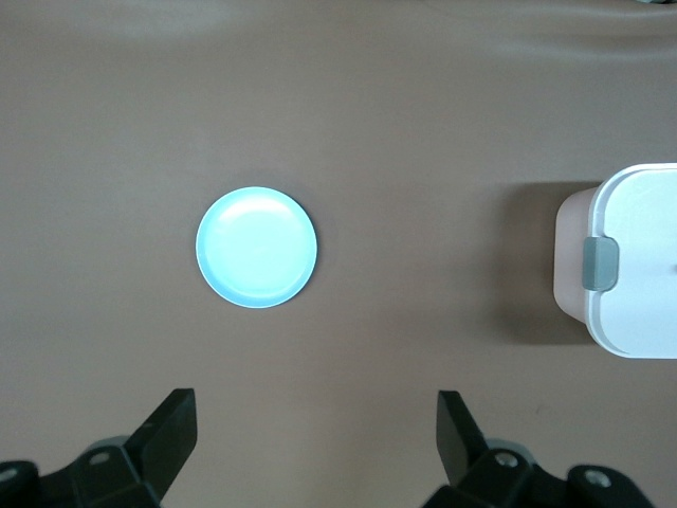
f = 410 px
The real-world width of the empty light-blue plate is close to 184 mm.
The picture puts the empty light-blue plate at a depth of 637 mm.
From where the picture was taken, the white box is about 488 mm away.
